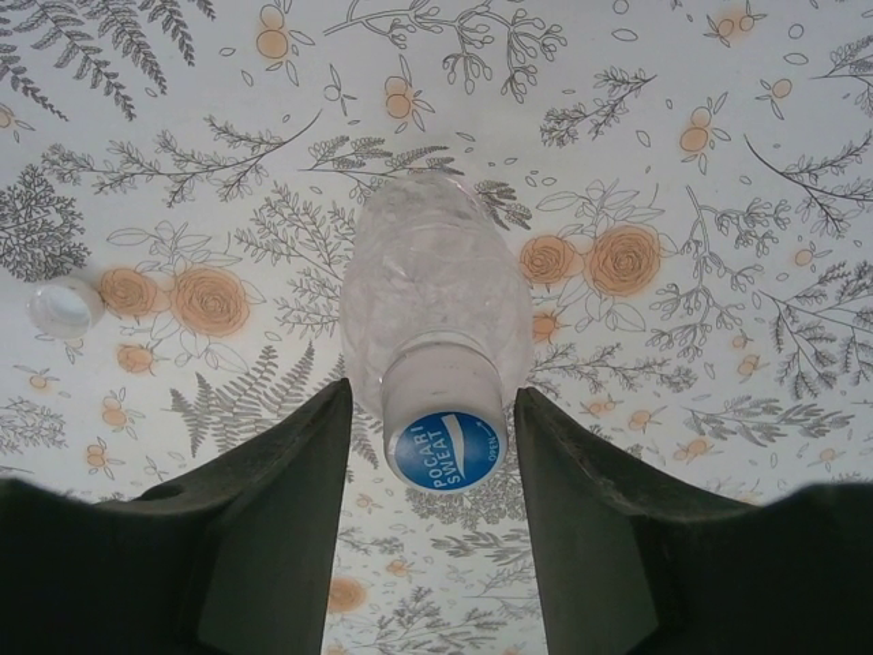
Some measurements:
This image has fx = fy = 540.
**The loose cap at (63, 307) is how far from the camera? Give it in centimetres. Digits only.**
26.3

**How far apart sideways are the gripper tips and the loose cap at (63, 307), and in what direction? Give it in centimetres. Digits only. Positive means right.**
-18.5

